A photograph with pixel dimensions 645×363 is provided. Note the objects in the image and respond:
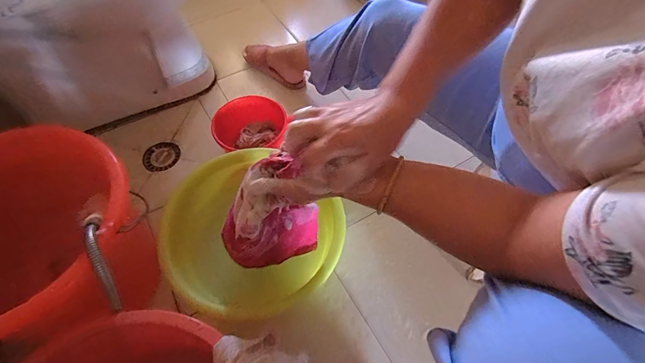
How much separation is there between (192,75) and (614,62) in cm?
93.6

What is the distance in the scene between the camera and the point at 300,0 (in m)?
1.272

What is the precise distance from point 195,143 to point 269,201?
21.88 inches

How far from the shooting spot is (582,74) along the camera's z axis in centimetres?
20.8

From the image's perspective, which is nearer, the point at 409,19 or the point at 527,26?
the point at 527,26

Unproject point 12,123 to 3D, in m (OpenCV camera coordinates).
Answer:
(-0.717, -0.134, 0.760)

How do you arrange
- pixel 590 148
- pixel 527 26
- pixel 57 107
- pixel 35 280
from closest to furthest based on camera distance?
1. pixel 590 148
2. pixel 527 26
3. pixel 35 280
4. pixel 57 107

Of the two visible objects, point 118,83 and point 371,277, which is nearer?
point 371,277

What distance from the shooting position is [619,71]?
0.183m

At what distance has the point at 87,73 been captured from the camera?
79.9 centimetres

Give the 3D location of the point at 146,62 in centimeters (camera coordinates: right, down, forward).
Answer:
(-45.4, -30.6, 85.3)

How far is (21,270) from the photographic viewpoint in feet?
1.782

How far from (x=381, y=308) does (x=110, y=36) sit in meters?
0.859

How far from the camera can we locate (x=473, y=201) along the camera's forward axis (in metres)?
0.314

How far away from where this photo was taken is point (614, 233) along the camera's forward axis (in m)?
0.187

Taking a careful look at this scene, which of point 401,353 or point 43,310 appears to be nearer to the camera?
point 43,310

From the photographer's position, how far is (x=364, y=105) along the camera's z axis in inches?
13.66

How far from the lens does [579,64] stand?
21.1 cm

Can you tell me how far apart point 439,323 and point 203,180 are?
54.3cm

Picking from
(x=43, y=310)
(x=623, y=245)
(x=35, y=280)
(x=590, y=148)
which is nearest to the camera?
(x=623, y=245)

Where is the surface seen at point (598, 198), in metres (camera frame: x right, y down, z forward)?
(0.165, 0.010, 0.205)

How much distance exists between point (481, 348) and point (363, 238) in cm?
49.4

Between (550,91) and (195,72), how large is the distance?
891 mm
